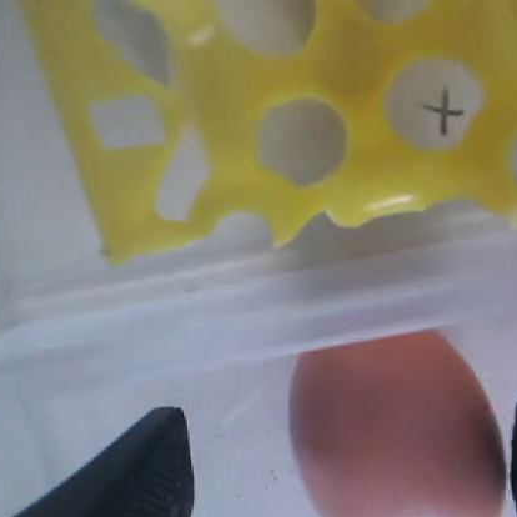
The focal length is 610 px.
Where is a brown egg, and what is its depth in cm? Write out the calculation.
Pixel: (397, 440)
Edges: (305, 480), (502, 443)
Size in pixels = √((502 − 305)² + (480 − 443)²) = 200 px
Physical size ≈ 3.7 cm
Distance = focal length × physical size ÷ size in pixels = 610 × 3.7 ÷ 200 = 11.3 cm
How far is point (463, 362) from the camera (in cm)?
12.2
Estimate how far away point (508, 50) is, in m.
0.104
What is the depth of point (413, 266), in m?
0.152
